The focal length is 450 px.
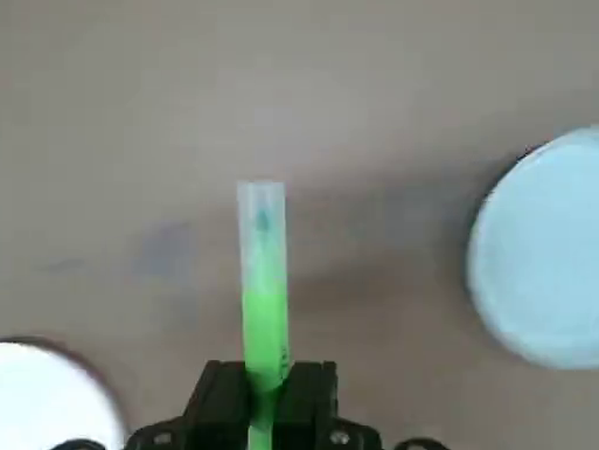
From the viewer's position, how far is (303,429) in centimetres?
10.9

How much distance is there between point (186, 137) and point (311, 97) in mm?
101

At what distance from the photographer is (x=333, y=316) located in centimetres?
36.8

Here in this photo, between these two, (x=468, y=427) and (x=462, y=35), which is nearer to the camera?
(x=462, y=35)

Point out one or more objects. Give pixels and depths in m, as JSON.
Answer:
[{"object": "green marker", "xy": [263, 271], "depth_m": 0.128}, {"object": "white plate", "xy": [13, 417], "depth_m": 0.383}, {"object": "blue plate", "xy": [572, 262], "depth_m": 0.354}]

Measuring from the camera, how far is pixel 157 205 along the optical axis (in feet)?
1.183

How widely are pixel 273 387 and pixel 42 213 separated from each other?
31.3 centimetres

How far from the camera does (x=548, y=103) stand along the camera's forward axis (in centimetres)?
34.5

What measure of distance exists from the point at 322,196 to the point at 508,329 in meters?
0.180

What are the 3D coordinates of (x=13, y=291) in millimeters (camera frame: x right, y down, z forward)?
(-241, 56, 373)

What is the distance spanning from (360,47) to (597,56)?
0.176 m

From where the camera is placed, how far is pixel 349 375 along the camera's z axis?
14.72 inches

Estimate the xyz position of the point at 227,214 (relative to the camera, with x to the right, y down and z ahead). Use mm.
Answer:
(-58, -8, 360)

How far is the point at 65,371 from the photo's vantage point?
371 mm

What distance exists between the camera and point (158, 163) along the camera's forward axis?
1.169 ft

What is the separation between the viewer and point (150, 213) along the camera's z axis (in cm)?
36.1

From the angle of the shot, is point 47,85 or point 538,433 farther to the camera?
point 538,433

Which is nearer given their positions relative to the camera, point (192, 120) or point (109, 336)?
point (192, 120)
